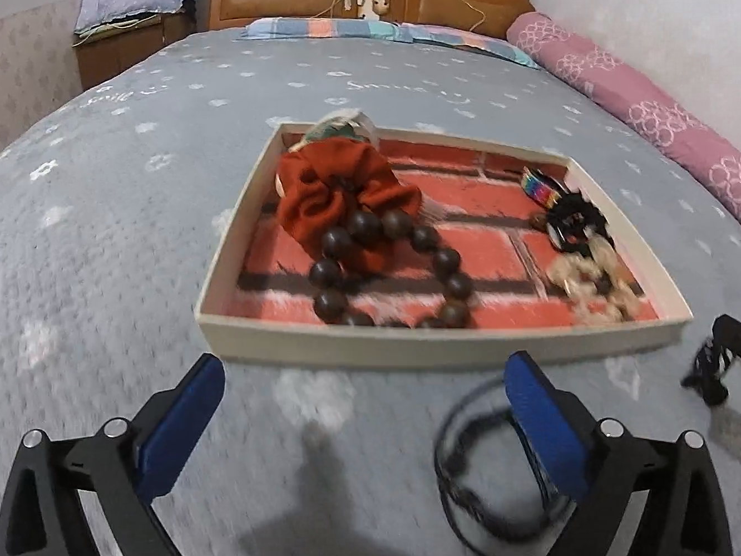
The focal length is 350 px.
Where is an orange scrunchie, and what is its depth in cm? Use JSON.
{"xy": [314, 203], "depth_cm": 20.4}
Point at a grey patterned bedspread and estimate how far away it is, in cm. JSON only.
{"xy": [141, 208], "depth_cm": 25.1}
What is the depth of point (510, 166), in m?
0.34
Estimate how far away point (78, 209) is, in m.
0.24
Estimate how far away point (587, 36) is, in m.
1.07
